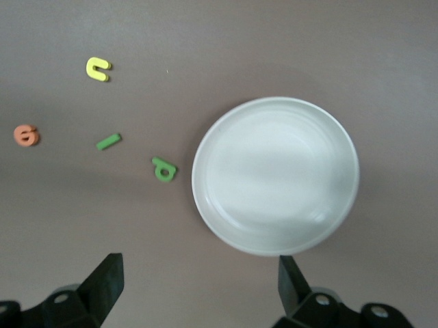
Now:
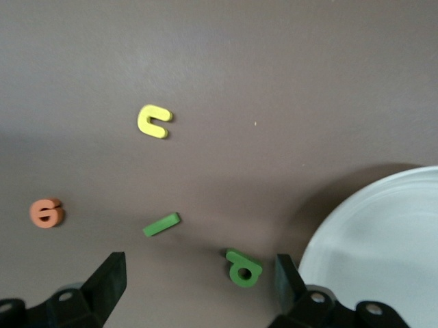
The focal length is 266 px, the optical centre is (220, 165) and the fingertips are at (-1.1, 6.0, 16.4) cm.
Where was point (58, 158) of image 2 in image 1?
[31, 95]
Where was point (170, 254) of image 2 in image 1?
[115, 162]
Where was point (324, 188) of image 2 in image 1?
[212, 115]
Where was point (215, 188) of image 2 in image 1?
[143, 115]
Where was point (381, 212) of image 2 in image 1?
[238, 127]
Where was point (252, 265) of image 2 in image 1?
[169, 167]
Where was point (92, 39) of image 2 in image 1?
[47, 6]
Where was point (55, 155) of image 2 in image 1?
[28, 93]
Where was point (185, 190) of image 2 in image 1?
[123, 118]
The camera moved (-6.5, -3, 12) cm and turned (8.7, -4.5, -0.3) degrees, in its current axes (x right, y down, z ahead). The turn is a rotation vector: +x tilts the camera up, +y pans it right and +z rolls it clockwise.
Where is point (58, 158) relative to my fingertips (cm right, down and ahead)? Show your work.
Match in image 1: (31, 95)
Lens distortion: small
Without the rotation = (31, 95) rotated by (-8.7, 4.5, 0.3) degrees = (66, 138)
Disparity in y = 138 − 158 = -20 px
Pixels from centre = 138 − 165 = -27 px
Depth = (focal length × move down − pixels from centre × move ahead) / disparity = (266 × (-3) − (-27) × 12) / (-20) = (-798 − (-324)) / (-20) = -474 / (-20) = 23.7 cm
Right of the camera ≈ -14.6 cm
Down from the camera ≈ -0.6 cm
Offset = (right, down, depth) − fingertips = (-14.6, -0.6, 23.7) − (-1.1, 6.0, 16.4) = (-13.5, -6.6, 7.3) cm
Between the fingers? no
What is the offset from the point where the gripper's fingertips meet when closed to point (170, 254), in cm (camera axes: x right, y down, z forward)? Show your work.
Match in image 1: (115, 162)
Lens distortion: small
Without the rotation = (115, 162) rotated by (-8.7, 4.5, 0.3) degrees = (138, 202)
Disparity in y = 202 − 254 = -52 px
Pixels from centre = 202 − 165 = 37 px
Depth = (focal length × move down − pixels from centre × move ahead) / disparity = (266 × (-3) − 37 × 12) / (-52) = (-798 − 444) / (-52) = -1242 / (-52) = 23.9 cm
Right of the camera ≈ -4.6 cm
Down from the camera ≈ 8.1 cm
Offset = (right, down, depth) − fingertips = (-4.6, 8.1, 23.9) − (-1.1, 6.0, 16.4) = (-3.5, 2.1, 7.5) cm
Between the fingers? no
